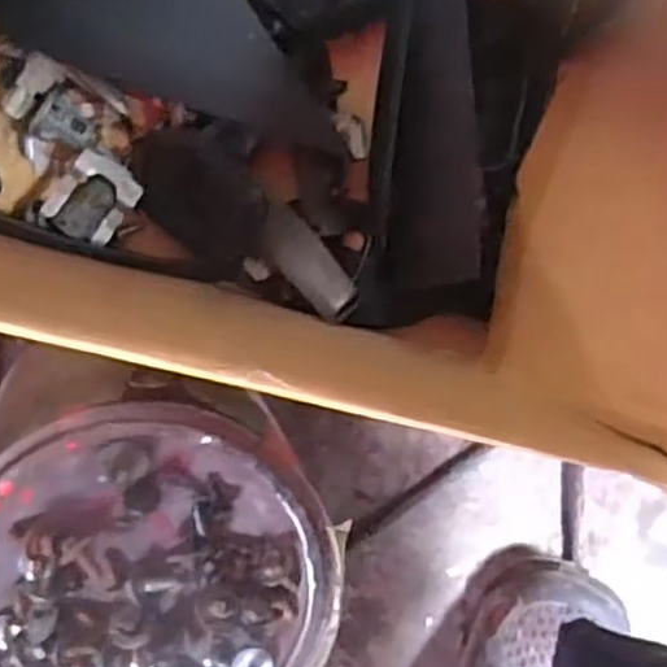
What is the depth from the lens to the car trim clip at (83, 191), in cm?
43.7
